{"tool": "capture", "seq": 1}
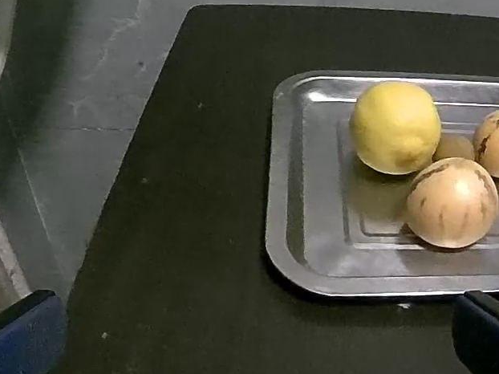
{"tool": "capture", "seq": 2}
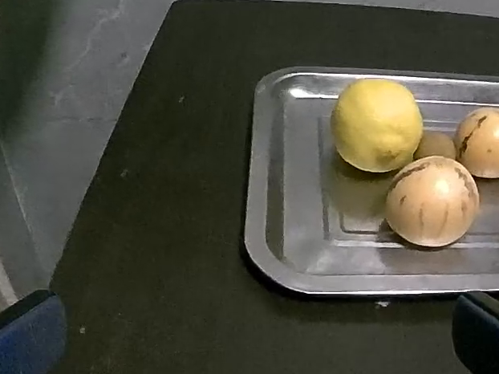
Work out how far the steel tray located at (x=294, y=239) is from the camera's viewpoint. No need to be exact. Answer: 0.31m
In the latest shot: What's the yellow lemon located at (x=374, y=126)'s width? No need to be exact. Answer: 0.05m
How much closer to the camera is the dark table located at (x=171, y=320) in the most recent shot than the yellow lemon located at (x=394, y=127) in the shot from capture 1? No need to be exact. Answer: 0.06m
